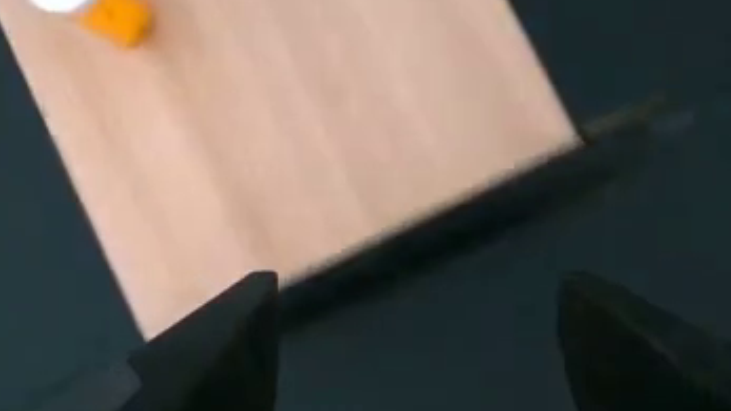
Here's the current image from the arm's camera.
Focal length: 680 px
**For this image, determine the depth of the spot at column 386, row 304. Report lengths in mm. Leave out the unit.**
329

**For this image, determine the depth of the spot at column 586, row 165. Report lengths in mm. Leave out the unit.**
326

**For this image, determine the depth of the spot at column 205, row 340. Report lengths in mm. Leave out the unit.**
78

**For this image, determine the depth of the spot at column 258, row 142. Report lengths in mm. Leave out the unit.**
284

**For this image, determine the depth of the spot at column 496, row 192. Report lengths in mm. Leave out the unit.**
282

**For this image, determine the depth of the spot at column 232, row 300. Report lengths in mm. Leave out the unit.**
92

